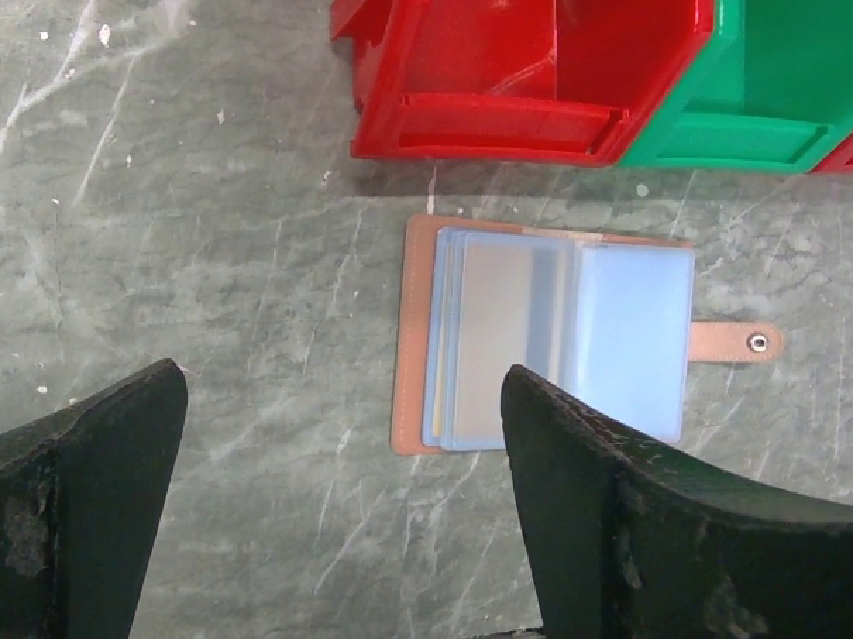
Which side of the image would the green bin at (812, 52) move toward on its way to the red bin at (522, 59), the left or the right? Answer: left
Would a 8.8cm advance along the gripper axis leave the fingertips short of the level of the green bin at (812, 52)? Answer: yes
